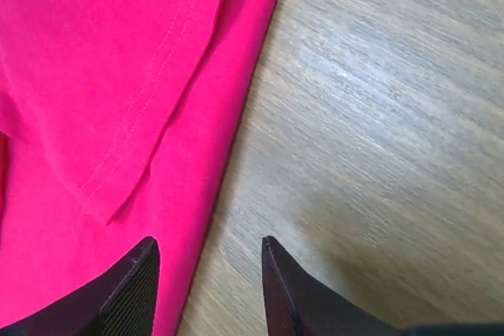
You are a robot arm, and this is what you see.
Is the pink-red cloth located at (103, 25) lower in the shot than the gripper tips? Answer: No.
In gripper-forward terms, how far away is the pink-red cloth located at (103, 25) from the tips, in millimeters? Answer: Roughly 119 millimeters ahead of the tips.
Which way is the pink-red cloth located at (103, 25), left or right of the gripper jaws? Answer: The answer is left.
